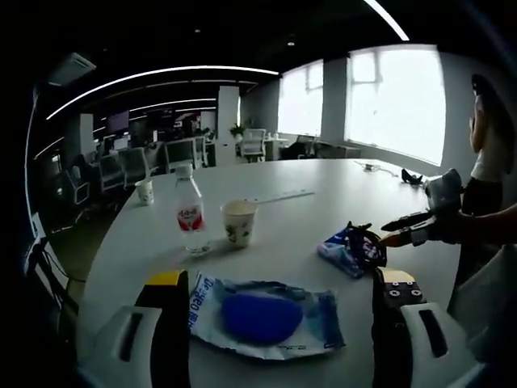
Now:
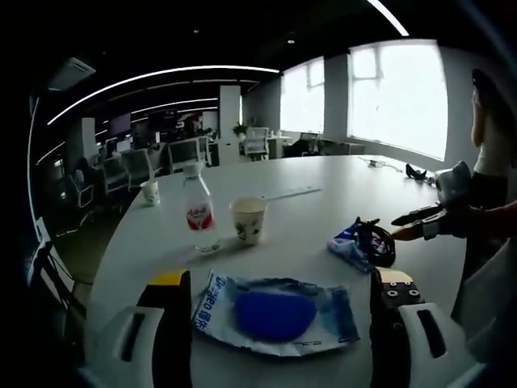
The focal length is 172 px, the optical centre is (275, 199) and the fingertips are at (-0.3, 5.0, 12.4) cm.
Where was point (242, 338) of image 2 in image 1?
[227, 340]
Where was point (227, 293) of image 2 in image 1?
[215, 294]
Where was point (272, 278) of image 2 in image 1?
[260, 281]
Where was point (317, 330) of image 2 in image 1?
[302, 334]
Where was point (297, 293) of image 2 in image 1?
[284, 297]
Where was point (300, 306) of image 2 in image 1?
[287, 310]
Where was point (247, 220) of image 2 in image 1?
[237, 222]
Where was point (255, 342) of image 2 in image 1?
[240, 344]
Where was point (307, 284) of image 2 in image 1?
[294, 289]
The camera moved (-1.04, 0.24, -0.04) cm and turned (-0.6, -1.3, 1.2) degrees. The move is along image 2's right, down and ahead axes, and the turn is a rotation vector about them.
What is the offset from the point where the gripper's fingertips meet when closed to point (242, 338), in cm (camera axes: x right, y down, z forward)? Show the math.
Same point in image 1: (227, 340)
Lens distortion: too large to triangulate
Depth by eye ≈ 15.3 cm
Right of the camera ≈ -3.9 cm
Down from the camera ≈ 16.5 cm
From the fingertips = (right, down, depth) − fingertips = (-3.9, 16.5, 15.3) − (-0.3, 5.0, 12.4) = (-3.6, 11.5, 2.9) cm
If I closed now, would that point be between the fingertips? no
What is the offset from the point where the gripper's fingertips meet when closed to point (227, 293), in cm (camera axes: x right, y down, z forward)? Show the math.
Same point in image 1: (215, 294)
Lens distortion: too large to triangulate
Depth by eye ≈ 21.8 cm
Right of the camera ≈ -7.0 cm
Down from the camera ≈ 13.6 cm
From the fingertips = (right, down, depth) − fingertips = (-7.0, 13.6, 21.8) − (-0.3, 5.0, 12.4) = (-6.7, 8.6, 9.4) cm
If I closed now, would that point be between the fingertips? no
